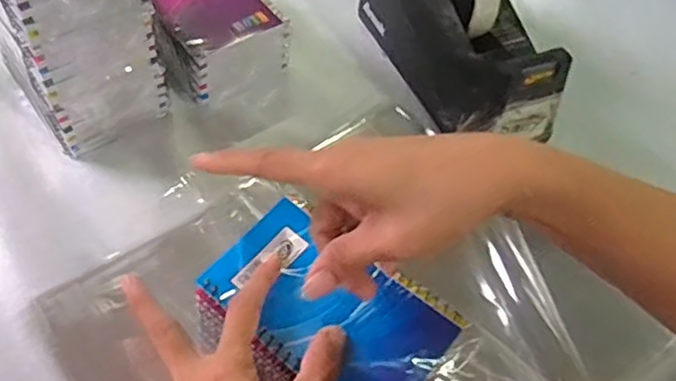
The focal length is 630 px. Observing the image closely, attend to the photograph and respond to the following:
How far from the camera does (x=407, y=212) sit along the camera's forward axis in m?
0.299

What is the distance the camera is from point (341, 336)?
1.152 ft

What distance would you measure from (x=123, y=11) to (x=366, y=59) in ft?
0.770

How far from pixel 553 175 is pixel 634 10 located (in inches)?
16.55

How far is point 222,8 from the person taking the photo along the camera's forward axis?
0.516 metres

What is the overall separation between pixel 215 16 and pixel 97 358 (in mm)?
286

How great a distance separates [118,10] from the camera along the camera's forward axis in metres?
0.406

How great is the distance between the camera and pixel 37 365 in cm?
37.2

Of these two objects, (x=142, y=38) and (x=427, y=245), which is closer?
(x=427, y=245)

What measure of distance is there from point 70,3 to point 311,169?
0.199 metres

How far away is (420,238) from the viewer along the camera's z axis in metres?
0.300

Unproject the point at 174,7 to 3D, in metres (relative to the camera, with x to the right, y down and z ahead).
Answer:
(-0.138, -0.154, 0.508)

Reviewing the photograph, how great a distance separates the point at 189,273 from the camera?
0.429 meters

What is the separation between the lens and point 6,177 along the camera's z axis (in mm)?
457

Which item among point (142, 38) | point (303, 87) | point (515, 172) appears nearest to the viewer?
point (515, 172)

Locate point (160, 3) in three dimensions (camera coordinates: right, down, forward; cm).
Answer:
(-15.1, -15.9, 51.0)

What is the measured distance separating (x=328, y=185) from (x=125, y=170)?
23.8 cm

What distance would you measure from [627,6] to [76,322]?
570 mm

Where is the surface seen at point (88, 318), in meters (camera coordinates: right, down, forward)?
(-0.165, 0.085, 0.401)

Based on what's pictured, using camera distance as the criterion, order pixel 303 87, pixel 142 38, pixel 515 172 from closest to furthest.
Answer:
pixel 515 172, pixel 142 38, pixel 303 87

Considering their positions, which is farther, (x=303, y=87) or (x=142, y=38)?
(x=303, y=87)

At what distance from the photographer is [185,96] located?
53.0cm
